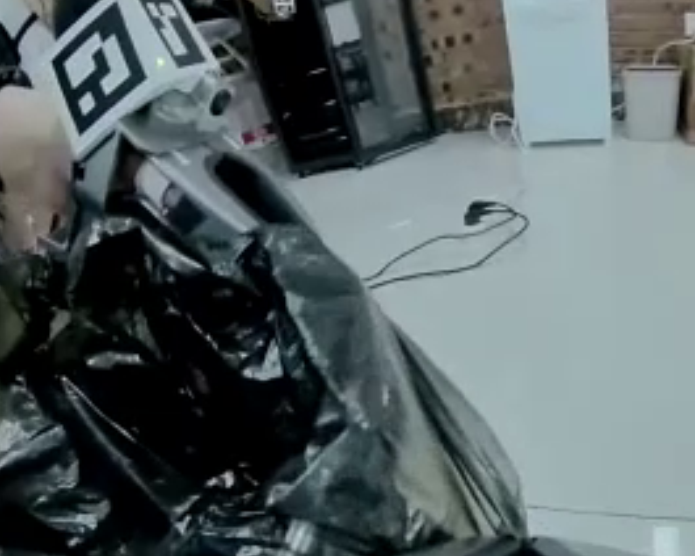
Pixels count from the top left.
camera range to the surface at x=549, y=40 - 101 cm
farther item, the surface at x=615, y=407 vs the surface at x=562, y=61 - the surface at x=562, y=61
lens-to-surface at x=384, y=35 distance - 152 cm
